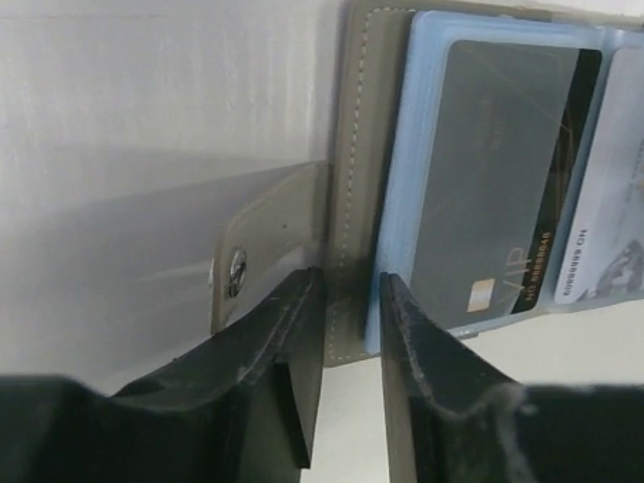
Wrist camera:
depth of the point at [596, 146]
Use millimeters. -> about 164 mm
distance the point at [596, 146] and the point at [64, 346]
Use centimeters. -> about 15.8 cm
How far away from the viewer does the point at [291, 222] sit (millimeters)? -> about 142 mm
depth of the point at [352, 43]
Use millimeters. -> about 128 mm
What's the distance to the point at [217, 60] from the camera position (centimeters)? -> about 12.3 cm
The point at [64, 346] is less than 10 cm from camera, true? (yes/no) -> no
